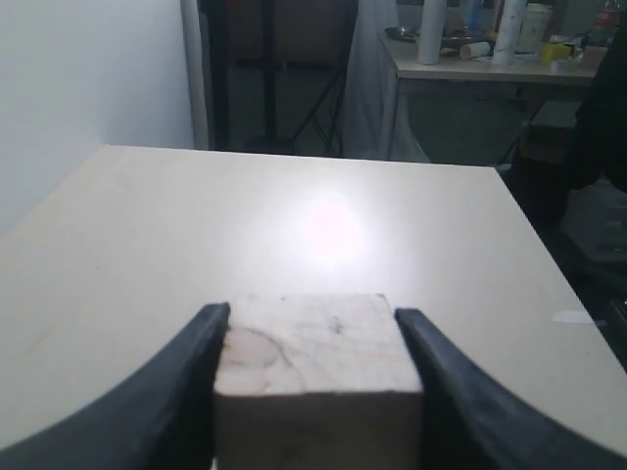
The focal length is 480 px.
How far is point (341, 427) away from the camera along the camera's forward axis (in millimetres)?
68

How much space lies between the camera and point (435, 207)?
72.2cm

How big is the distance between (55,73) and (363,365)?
29.65 inches

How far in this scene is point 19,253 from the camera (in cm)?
57.6

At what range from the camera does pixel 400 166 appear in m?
0.839

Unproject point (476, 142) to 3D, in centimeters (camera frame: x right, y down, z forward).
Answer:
(85.3, -36.4, 250.4)

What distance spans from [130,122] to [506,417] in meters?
1.004

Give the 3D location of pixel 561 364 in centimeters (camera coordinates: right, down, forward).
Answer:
(23.9, 14.5, 46.6)

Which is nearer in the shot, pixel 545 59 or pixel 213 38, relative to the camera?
pixel 545 59

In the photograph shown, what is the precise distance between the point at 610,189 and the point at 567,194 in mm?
167

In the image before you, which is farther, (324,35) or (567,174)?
(324,35)

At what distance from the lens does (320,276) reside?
0.564 metres

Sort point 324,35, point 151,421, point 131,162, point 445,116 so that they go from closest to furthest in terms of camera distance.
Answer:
point 151,421, point 131,162, point 445,116, point 324,35

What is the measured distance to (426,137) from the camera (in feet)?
8.153

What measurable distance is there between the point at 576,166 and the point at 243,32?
8.063ft

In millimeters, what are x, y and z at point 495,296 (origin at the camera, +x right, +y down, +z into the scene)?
(208, 94, 549)

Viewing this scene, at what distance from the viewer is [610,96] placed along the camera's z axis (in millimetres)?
1233

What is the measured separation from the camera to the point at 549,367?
0.462 m

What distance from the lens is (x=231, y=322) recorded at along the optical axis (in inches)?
4.24

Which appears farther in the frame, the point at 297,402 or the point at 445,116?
the point at 445,116

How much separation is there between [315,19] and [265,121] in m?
1.436

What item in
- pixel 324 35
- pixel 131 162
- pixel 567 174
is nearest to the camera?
pixel 131 162

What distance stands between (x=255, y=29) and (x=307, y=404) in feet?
11.298
